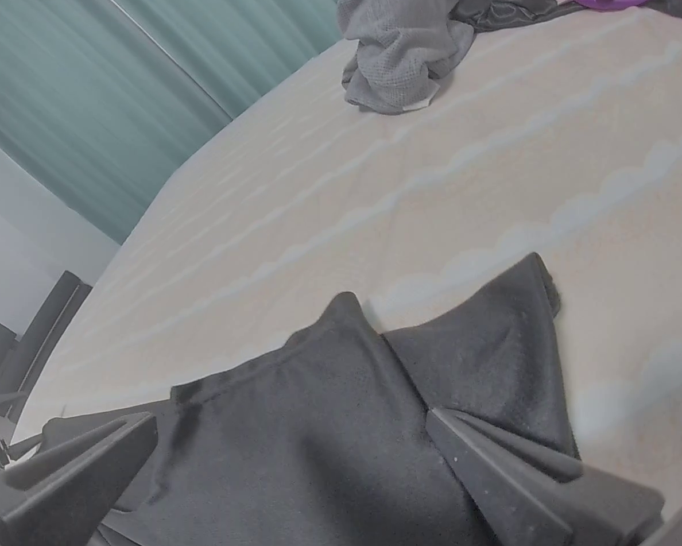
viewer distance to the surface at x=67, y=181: 1.657 metres
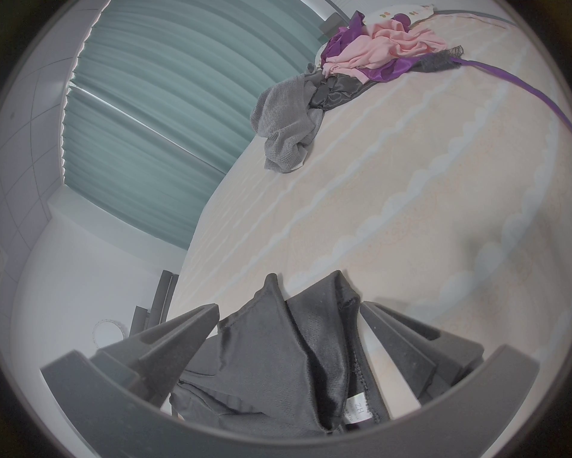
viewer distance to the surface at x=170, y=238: 2.235 metres
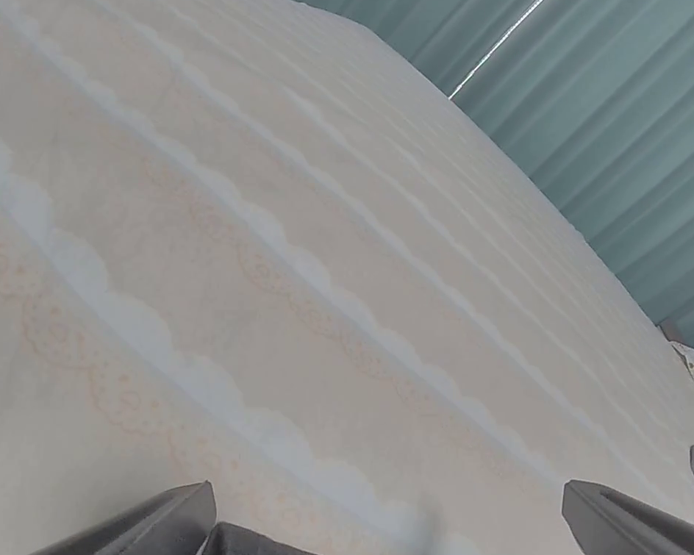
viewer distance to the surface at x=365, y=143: 0.330 metres
